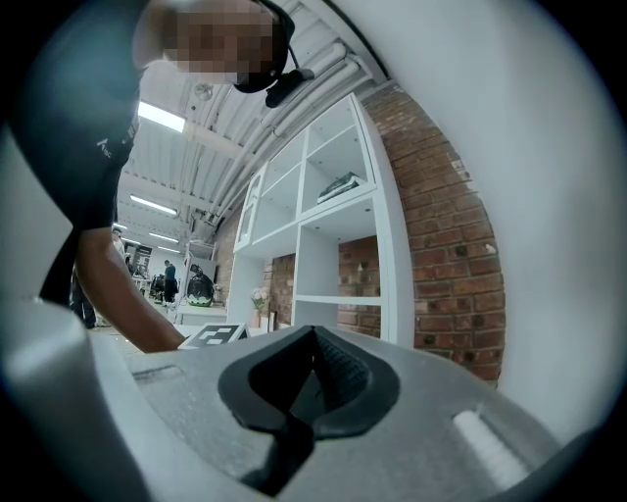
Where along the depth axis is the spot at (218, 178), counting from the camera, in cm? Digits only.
233.8

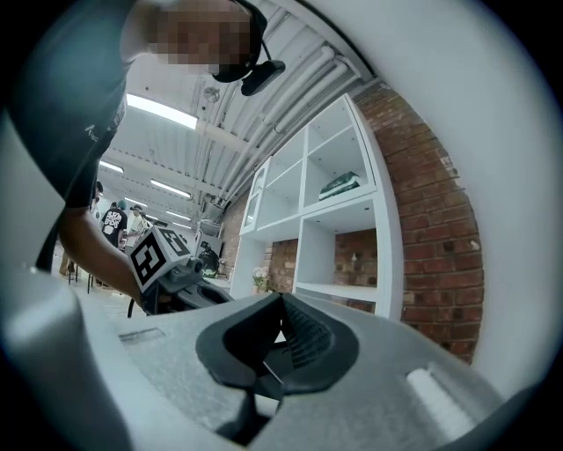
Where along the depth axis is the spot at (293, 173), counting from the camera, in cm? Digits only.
76.4

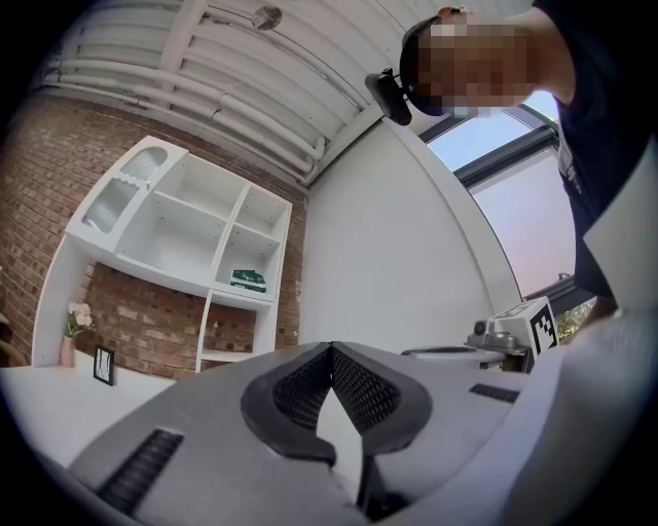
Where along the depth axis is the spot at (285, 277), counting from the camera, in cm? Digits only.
112.8

